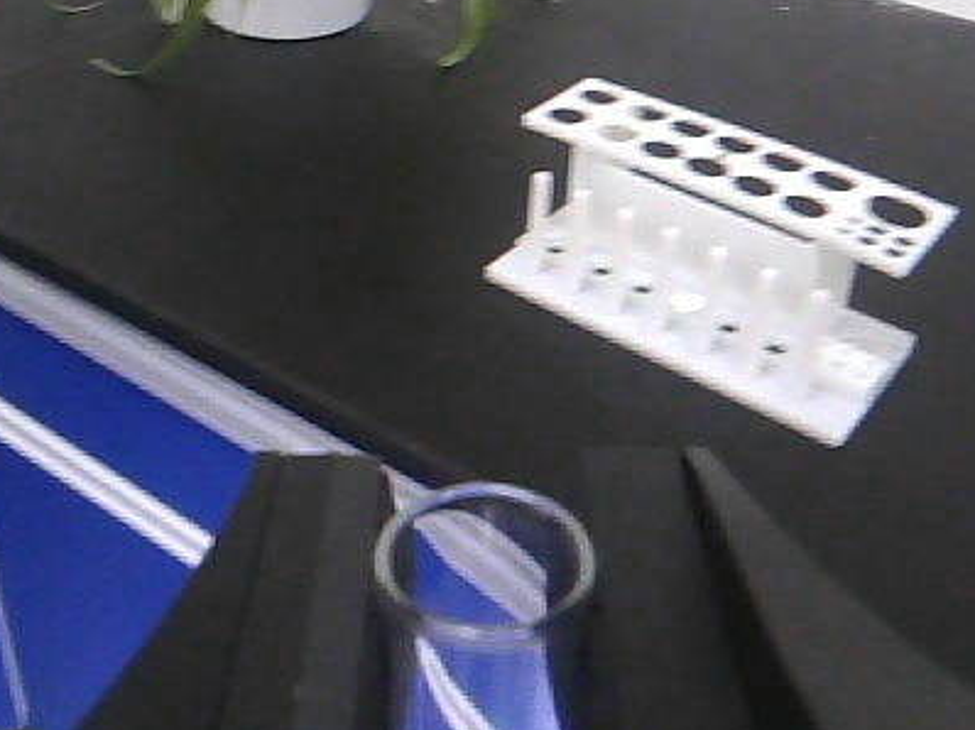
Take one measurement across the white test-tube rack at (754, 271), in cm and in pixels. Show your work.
Real size ≈ 22.7 cm
Edges: (529, 181), (909, 333)
Size in the image = sqrt((909 - 529)^2 + (333 - 181)^2) = 409 px
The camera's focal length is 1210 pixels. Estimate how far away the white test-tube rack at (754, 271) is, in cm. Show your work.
Distance = focal length * real size / size in the image = 1210 * 22.7 / 409 = 67.2 cm
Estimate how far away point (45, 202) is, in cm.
74.7
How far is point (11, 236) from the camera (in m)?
0.716
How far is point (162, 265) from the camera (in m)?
0.695
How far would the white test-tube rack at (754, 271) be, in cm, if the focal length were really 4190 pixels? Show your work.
Distance = focal length * real size / size in the image = 4190 * 22.7 / 409 = 232.6 cm
